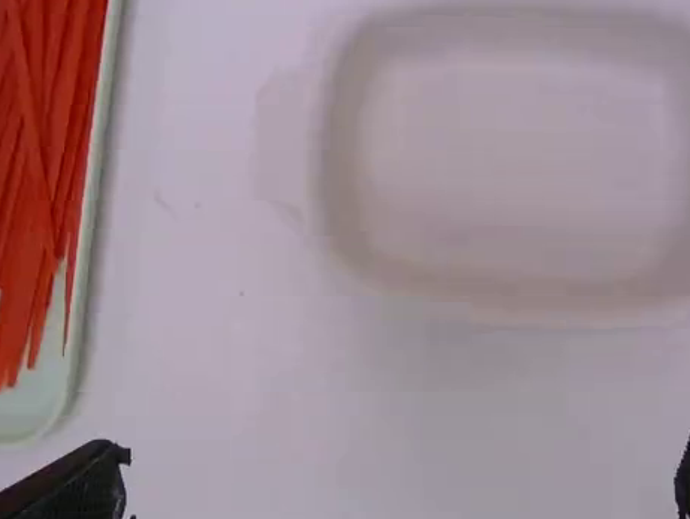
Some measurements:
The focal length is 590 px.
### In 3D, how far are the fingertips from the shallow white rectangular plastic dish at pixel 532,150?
0.221 meters

